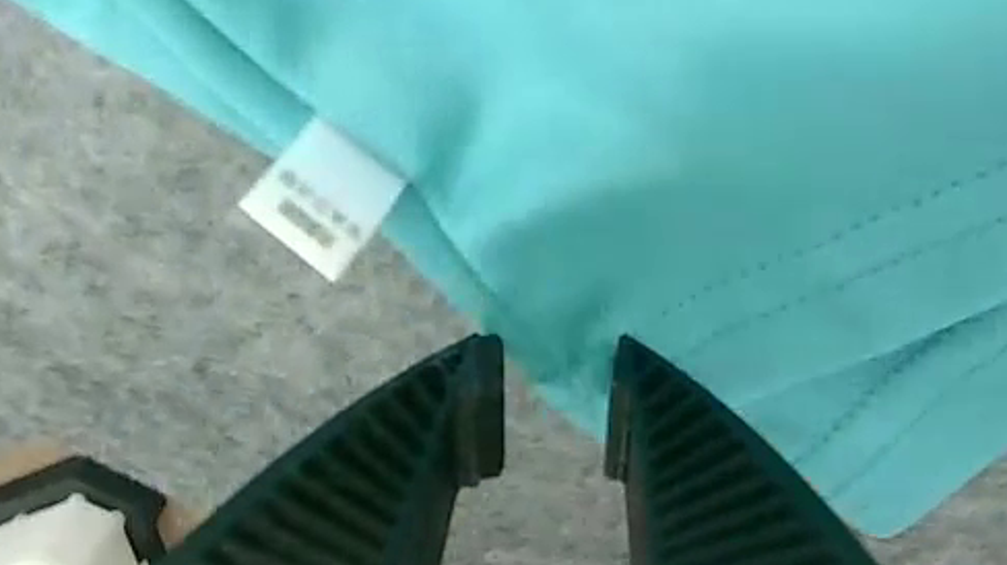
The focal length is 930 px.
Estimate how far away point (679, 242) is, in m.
0.13
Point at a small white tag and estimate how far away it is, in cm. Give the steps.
Location: (322, 198)
Edges: (285, 244), (362, 149)
Span in pixels = √((362 − 285)² + (244 − 149)²) = 122 px
True span ≈ 1.7 cm
Depth = focal length × true span / span in pixels = 930 × 1.7 / 122 = 13.0 cm
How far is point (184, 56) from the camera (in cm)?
12.0
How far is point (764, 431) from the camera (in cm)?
14.0
